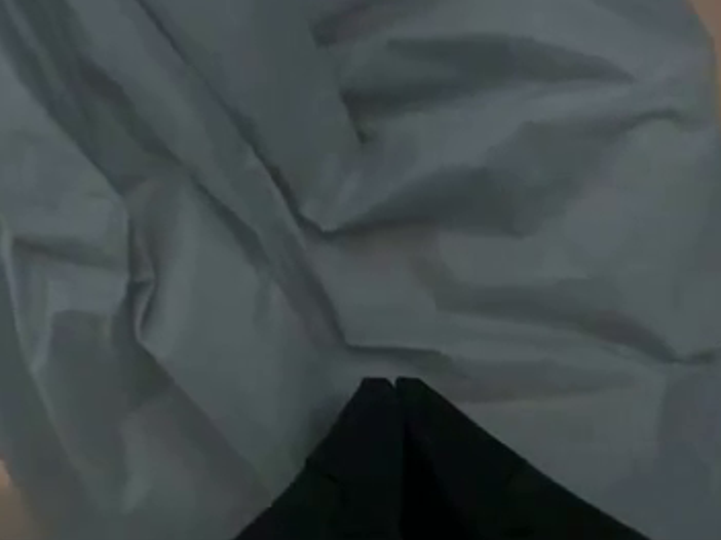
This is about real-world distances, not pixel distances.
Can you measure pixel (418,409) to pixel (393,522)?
0.03 metres
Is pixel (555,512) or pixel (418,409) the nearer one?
pixel (555,512)
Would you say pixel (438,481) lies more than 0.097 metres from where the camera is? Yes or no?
no
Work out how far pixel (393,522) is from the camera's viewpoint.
0.06 metres
